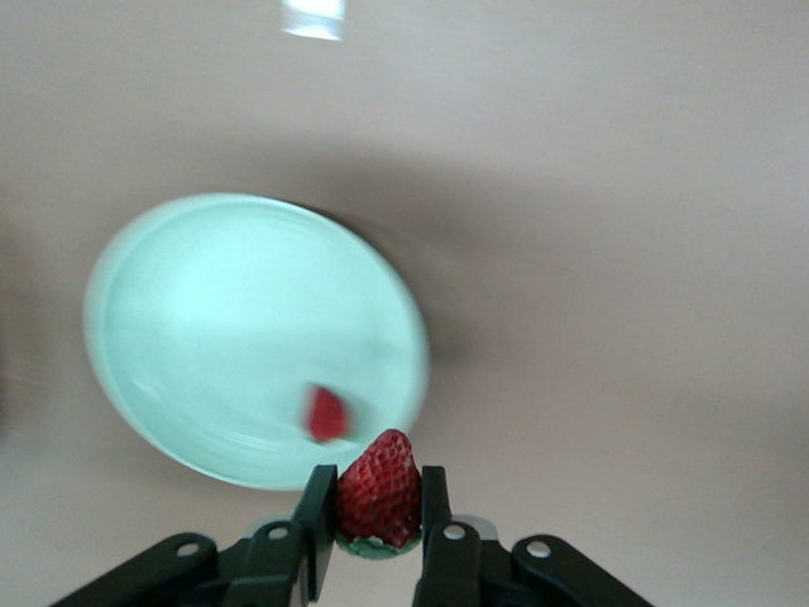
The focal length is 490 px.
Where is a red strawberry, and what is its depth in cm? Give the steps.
Location: (377, 484)
Endpoints: (377, 439), (377, 558)
Span in pixels = 558 − 439 = 119 px
True span ≈ 3.4 cm
Distance from the camera = focal length × true span ÷ span in pixels = 490 × 3.4 ÷ 119 = 14.0 cm
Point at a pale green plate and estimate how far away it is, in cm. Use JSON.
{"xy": [228, 316], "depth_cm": 30.5}
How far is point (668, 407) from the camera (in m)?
0.328
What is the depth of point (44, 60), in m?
0.257
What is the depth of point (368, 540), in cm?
14.2
